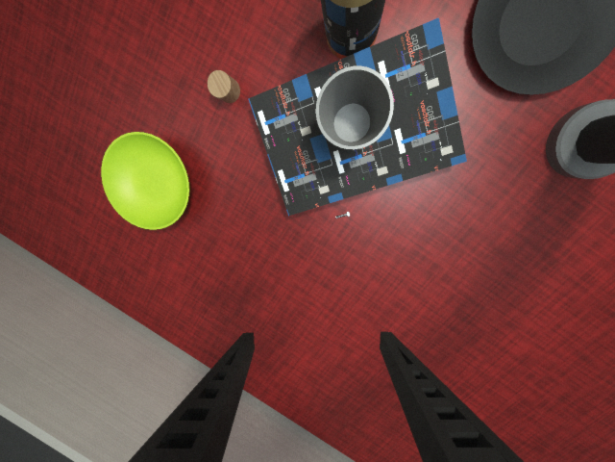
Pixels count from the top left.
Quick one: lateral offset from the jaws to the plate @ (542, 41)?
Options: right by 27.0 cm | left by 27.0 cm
right by 27.0 cm
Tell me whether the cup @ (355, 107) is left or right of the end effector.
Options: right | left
right
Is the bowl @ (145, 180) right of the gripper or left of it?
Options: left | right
left
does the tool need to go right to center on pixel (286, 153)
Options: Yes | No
No
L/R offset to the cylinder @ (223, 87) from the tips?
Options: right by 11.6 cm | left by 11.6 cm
left by 11.6 cm
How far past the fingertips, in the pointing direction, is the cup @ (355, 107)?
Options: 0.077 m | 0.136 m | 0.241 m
0.241 m
